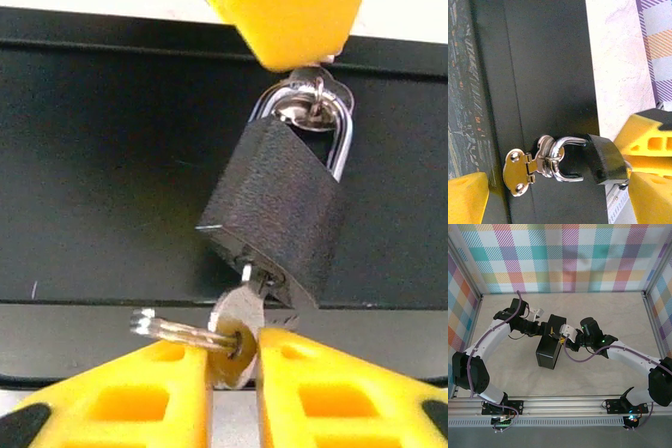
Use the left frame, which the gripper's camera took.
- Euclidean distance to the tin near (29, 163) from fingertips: 0.07 m
